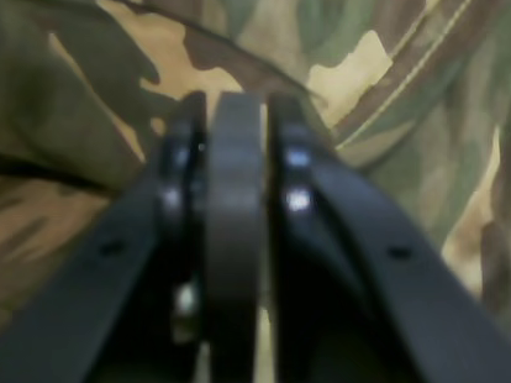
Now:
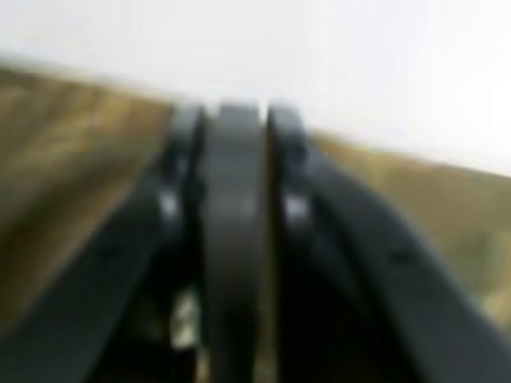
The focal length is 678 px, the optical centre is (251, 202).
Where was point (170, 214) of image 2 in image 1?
on the gripper
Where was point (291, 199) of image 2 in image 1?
on the gripper
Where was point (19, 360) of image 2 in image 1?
on the gripper
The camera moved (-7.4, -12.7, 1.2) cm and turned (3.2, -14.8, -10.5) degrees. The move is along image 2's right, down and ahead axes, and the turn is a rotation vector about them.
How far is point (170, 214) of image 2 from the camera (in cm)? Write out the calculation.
In image 1: it moves with the camera, so can't triangulate
Depth by eye ≈ 9.2 cm
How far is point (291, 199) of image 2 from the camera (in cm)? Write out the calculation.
In image 1: it moves with the camera, so can't triangulate
Depth by eye ≈ 9.4 cm
